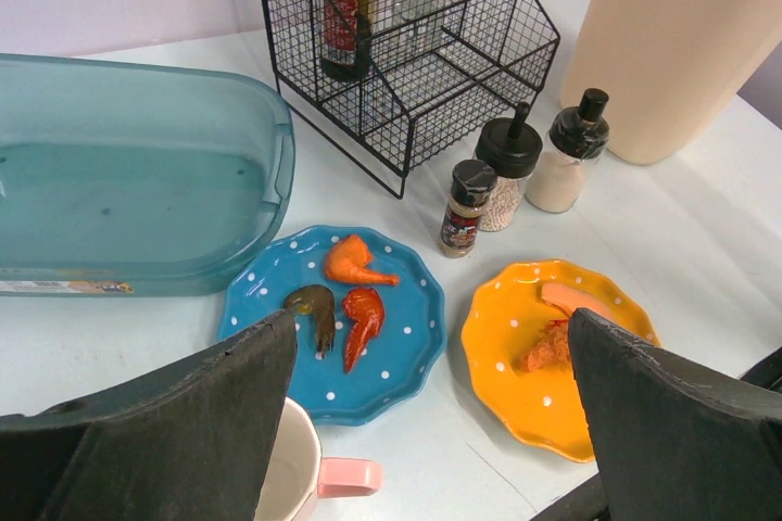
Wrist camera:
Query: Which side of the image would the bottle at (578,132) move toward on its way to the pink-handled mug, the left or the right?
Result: Left
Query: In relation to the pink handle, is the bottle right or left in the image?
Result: Right
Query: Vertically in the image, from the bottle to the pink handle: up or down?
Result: Down
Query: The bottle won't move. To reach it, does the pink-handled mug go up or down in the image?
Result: Up
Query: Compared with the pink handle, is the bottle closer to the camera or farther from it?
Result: Farther
